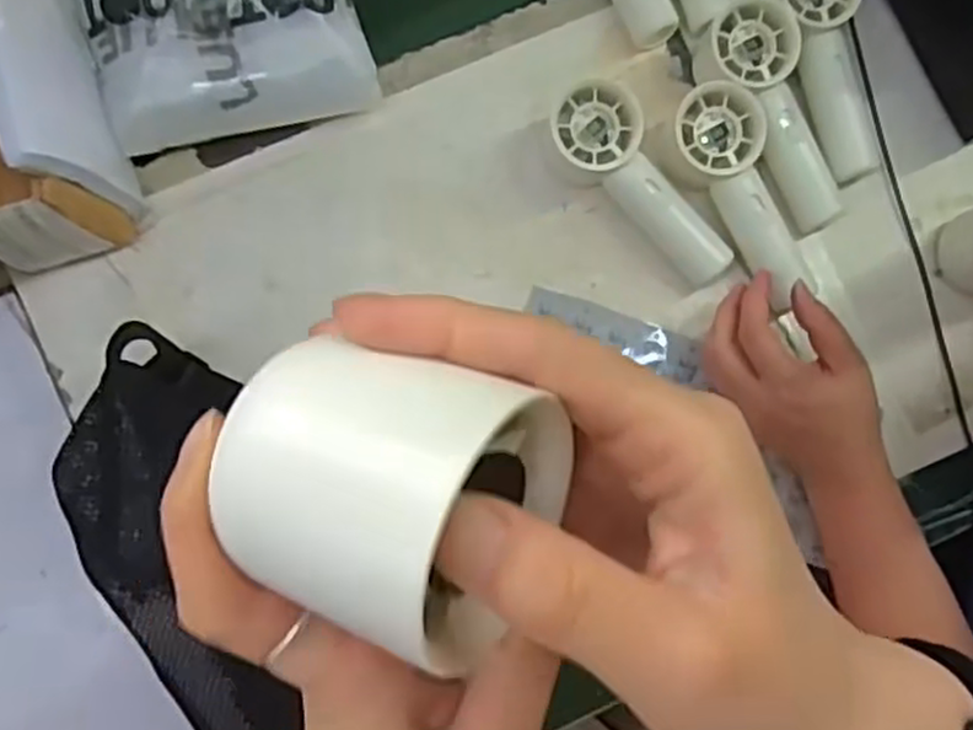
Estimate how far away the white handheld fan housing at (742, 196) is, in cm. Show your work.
Edges: (694, 87), (813, 289)
True span ≈ 15.2 cm
Span in the image = √((813 - 694)² + (289 - 87)²) = 234 px
Focal length ≈ 870 px
Depth = focal length · true span / span in the image = 870 · 15.2 / 234 = 56.5 cm
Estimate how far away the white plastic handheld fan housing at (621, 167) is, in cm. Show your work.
Edges: (566, 94), (732, 262)
True span ≈ 15.3 cm
Span in the image = √((732 - 566)² + (262 - 94)²) = 236 px
Depth = focal length · true span / span in the image = 870 · 15.3 / 236 = 56.4 cm
